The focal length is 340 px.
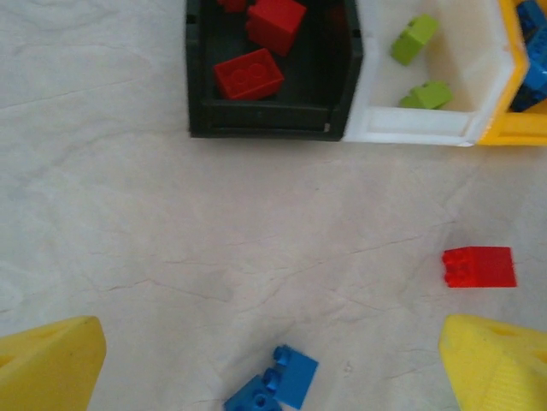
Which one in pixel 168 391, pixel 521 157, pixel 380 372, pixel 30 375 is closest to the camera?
pixel 30 375

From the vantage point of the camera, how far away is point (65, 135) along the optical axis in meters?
0.259

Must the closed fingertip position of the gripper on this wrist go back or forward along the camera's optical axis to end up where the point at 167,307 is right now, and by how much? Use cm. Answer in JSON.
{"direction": "forward", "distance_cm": 14.9}

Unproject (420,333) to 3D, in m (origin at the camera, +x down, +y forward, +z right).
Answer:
(0.103, 0.269, 0.123)

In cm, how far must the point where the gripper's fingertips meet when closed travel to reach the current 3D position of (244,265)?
16.7

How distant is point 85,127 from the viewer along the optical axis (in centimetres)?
26.3

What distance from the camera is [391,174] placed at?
300 mm

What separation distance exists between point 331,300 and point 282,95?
179mm

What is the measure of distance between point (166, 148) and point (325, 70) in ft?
0.474

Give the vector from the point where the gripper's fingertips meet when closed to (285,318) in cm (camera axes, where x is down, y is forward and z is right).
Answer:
(5.0, 16.2, 1.2)

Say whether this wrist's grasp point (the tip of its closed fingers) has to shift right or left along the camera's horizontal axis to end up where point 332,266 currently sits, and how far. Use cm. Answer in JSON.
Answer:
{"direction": "right", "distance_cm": 5.0}

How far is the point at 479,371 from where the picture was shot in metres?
0.078

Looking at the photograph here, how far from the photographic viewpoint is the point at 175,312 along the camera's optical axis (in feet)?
0.795

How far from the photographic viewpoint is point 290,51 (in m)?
0.308

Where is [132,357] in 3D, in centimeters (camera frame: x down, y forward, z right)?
(10.4, 23.0, -9.4)

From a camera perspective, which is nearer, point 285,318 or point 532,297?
point 285,318

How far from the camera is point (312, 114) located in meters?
0.253

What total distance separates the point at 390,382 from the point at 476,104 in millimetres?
233

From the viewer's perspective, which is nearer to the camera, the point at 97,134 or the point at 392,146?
the point at 97,134

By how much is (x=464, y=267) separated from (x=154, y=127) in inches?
10.79

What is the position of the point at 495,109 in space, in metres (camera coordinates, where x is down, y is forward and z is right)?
(-0.079, 0.269, 0.184)

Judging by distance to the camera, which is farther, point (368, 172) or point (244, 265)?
point (368, 172)

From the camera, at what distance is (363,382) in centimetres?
25.3

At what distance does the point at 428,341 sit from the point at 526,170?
20.0 cm

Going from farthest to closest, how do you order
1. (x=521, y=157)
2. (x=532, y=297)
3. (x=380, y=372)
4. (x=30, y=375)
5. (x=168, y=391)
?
(x=521, y=157), (x=532, y=297), (x=380, y=372), (x=168, y=391), (x=30, y=375)

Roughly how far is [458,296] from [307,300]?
0.438 feet

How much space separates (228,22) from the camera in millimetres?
305
